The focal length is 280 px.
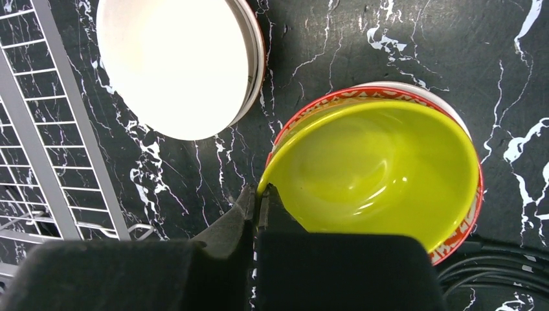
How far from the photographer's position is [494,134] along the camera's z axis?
0.711 ft

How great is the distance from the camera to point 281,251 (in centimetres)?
3.3

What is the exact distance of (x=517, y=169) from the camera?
0.724 feet

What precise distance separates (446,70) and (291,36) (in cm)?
12.5

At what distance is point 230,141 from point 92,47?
7.33 inches

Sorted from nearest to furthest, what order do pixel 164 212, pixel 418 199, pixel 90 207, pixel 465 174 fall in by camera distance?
1. pixel 465 174
2. pixel 418 199
3. pixel 164 212
4. pixel 90 207

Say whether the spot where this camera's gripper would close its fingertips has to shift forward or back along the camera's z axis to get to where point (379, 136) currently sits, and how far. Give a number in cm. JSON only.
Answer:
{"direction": "forward", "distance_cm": 2.2}

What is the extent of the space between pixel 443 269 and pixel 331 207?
0.499 feet

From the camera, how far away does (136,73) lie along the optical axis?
0.203 m

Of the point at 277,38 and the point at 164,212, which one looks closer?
the point at 277,38

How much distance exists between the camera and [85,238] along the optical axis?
1.422ft

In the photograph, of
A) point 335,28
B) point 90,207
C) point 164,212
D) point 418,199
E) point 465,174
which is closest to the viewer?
point 465,174

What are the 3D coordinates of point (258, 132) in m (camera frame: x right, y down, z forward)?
(-0.016, -0.026, 0.279)

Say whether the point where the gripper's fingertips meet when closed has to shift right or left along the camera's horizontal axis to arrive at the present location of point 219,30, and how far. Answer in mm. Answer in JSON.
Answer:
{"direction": "left", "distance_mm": 25}

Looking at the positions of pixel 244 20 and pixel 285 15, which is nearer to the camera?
pixel 244 20

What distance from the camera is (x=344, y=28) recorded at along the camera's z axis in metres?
0.223

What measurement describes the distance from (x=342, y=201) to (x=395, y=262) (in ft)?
0.533

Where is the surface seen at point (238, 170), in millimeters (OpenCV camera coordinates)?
(-39, 13, 302)

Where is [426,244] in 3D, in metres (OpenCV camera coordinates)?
(0.085, 0.048, 0.156)

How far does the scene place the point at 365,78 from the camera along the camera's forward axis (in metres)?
0.231

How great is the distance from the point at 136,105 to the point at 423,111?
19.8 centimetres

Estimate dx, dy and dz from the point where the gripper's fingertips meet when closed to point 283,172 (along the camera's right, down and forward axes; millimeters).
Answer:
(13, -9, 24)

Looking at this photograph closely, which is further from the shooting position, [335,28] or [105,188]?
[105,188]

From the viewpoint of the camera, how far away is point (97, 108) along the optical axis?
1.094 ft

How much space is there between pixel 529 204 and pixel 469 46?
0.139 metres

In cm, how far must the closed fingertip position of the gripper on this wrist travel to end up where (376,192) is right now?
8.4

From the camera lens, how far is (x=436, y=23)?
203 mm
